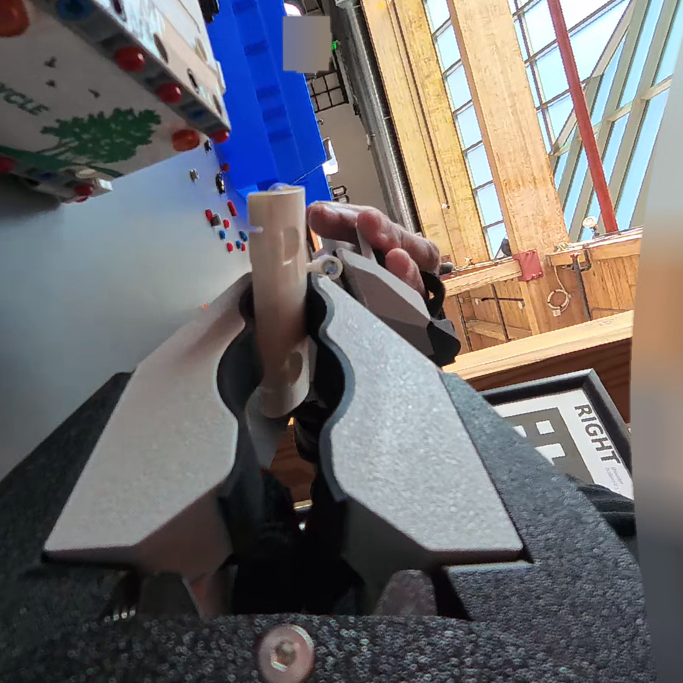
- Identify the one closer to the camera: the spot at [276, 289] or the spot at [552, 579]. Answer in JSON.
- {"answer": "spot at [552, 579]"}
- I'd like the distance from the camera to the spot at [587, 303]. Use metres. Answer in JSON.
- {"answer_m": 4.946}
- What distance separates the spot at [201, 332] from the camera? Use metres. Answer in JSON.
- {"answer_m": 0.104}
- For this image, determine the depth of the spot at [364, 676]. Use metres. Answer in JSON.
- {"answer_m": 0.049}
- How much distance lies between the spot at [208, 16] and the spot at [552, 579], point to point? Use metres. Answer in JSON.
- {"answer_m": 0.268}
- what depth is the spot at [4, 269] at
Use metres. Answer in JSON.
- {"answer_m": 0.114}
- How far is the spot at [208, 16] from where the picture was taken? Use metres. Answer in JSON.
- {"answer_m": 0.225}
